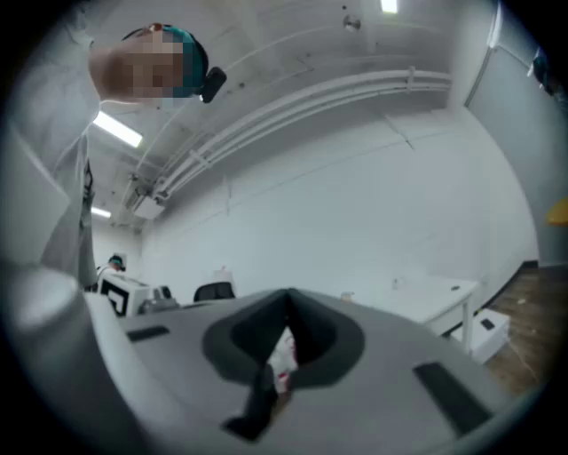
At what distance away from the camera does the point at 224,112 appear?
1432 mm

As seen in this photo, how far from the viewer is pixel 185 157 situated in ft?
6.099

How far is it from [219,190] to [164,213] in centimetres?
217.1

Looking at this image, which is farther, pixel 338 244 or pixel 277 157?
pixel 277 157

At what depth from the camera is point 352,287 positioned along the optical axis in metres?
1.062

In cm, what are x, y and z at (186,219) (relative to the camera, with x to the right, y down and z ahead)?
(-187.1, -8.2, 216.7)

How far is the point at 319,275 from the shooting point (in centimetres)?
119.1

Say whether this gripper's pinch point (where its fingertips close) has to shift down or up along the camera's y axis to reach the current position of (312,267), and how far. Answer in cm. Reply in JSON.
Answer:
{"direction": "down", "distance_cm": 35.5}

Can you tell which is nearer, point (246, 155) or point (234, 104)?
point (234, 104)

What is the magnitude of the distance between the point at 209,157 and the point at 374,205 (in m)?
2.025

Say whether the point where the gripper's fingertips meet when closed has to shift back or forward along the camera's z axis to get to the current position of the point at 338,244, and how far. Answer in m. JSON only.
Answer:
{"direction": "forward", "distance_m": 1.079}

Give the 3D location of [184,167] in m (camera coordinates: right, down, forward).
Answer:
(-1.464, -0.813, 1.550)

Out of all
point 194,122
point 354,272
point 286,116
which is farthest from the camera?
point 194,122

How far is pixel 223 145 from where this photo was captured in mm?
1467

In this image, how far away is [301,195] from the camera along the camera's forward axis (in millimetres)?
1415

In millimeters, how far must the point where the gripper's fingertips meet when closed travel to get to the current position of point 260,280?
1432

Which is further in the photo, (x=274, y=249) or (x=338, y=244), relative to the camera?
(x=274, y=249)

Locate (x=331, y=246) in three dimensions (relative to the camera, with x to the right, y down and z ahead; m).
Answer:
(0.422, 0.209, 1.204)

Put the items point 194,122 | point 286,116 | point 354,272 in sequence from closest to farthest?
point 354,272, point 286,116, point 194,122

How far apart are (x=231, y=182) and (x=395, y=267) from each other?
7.464 feet

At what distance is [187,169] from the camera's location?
179.3 centimetres

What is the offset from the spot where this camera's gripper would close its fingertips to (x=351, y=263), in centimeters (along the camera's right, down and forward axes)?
(59.0, 30.1, 100.5)

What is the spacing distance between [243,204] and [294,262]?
97.5cm

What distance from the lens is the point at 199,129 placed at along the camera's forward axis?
5.133 ft

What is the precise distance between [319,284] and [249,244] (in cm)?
88.1

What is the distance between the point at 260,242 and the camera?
4.866ft

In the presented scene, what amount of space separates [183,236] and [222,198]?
1143 mm
